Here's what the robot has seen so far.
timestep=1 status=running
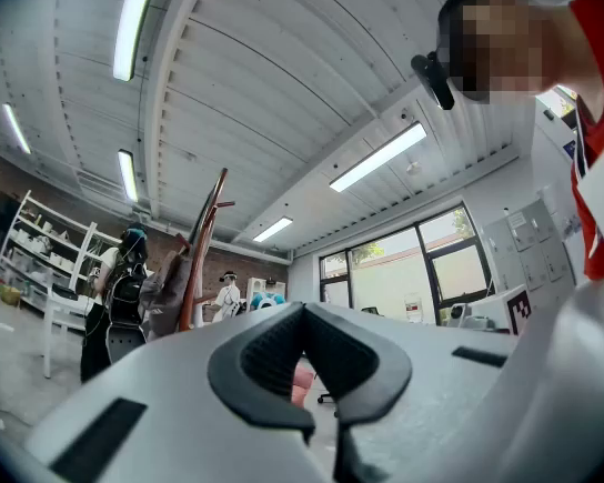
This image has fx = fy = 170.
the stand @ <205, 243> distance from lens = 2.0ft
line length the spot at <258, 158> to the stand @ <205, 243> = 5.7ft
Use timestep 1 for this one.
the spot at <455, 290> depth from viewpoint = 7.2ft
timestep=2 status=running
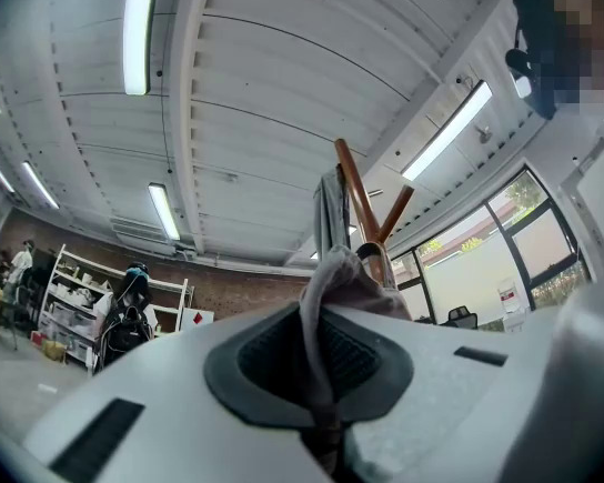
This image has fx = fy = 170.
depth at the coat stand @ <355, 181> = 1.0ft
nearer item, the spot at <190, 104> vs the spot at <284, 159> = the spot at <190, 104>
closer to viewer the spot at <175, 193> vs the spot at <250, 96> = the spot at <250, 96>
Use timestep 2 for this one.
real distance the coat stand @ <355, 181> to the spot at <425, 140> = 6.5ft
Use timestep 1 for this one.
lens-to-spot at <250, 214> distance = 10.6ft
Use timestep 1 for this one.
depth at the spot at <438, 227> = 8.5ft
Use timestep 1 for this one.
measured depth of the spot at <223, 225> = 11.7ft
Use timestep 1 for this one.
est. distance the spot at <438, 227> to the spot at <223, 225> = 14.4ft
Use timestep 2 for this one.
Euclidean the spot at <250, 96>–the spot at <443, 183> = 9.2ft
